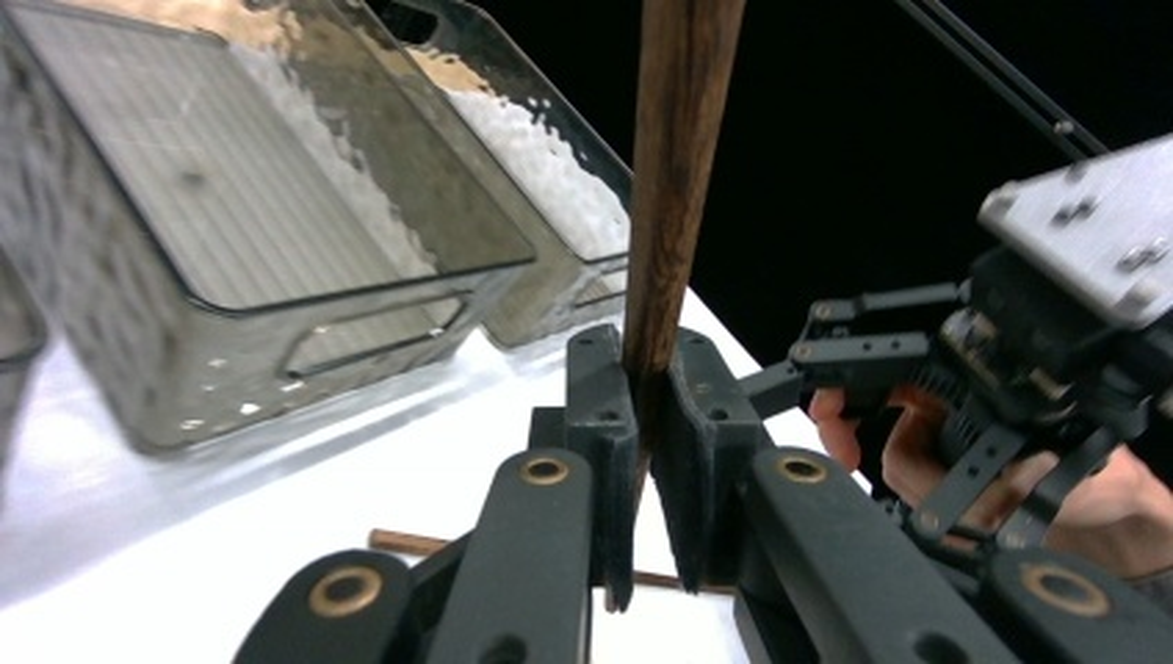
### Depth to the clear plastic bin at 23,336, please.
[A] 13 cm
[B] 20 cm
[A]

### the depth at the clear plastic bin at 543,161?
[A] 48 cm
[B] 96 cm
[A]

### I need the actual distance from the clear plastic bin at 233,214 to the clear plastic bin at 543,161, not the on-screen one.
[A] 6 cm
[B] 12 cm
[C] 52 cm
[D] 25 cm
[D]

